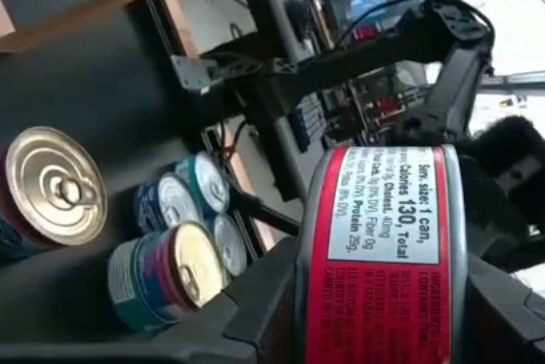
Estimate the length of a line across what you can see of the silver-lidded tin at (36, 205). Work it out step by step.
Real size: about 7.1 cm
Endpoints: (6, 144), (57, 245)
Apparent size = sqrt((57 - 6)^2 + (245 - 144)^2) = 113 px
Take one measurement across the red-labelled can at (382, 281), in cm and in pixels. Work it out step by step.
Real size: about 3.2 cm
Endpoints: (296, 281), (464, 281)
Apparent size = 464 - 296 = 168 px
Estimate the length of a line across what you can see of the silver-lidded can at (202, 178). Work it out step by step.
Real size: about 8.6 cm
Endpoints: (188, 156), (224, 211)
Apparent size = sqrt((224 - 188)^2 + (211 - 156)^2) = 66 px
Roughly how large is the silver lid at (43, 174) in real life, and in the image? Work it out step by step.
Real size: about 8.4 cm
Endpoints: (12, 142), (99, 230)
Apparent size = sqrt((99 - 12)^2 + (230 - 142)^2) = 124 px
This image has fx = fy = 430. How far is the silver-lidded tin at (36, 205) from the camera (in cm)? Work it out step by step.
Distance from the camera = focal length * real size / apparent size = 430 * 7.1 / 113 = 27.0 cm
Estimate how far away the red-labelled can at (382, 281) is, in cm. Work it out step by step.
Distance from the camera = focal length * real size / apparent size = 430 * 3.2 / 168 = 8.2 cm
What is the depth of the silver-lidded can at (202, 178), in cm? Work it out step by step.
Distance from the camera = focal length * real size / apparent size = 430 * 8.6 / 66 = 56.0 cm
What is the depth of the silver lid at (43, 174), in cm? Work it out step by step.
Distance from the camera = focal length * real size / apparent size = 430 * 8.4 / 124 = 29.1 cm
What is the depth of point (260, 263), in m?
0.088
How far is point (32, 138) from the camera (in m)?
0.287
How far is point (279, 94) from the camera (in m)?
0.611
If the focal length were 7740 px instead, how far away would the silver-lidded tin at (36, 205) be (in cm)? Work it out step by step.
Distance from the camera = focal length * real size / apparent size = 7740 * 7.1 / 113 = 486.3 cm
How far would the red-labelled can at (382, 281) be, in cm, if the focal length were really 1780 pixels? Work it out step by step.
Distance from the camera = focal length * real size / apparent size = 1780 * 3.2 / 168 = 33.9 cm
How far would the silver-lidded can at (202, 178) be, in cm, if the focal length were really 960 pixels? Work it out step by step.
Distance from the camera = focal length * real size / apparent size = 960 * 8.6 / 66 = 125.1 cm
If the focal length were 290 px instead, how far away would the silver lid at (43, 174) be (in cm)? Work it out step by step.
Distance from the camera = focal length * real size / apparent size = 290 * 8.4 / 124 = 19.6 cm
